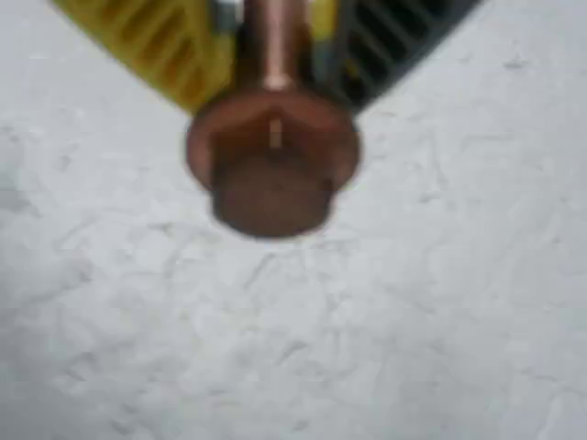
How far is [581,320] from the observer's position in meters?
0.228

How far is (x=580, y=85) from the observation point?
185 millimetres

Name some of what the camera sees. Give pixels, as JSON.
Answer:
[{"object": "bolt", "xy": [272, 165]}]
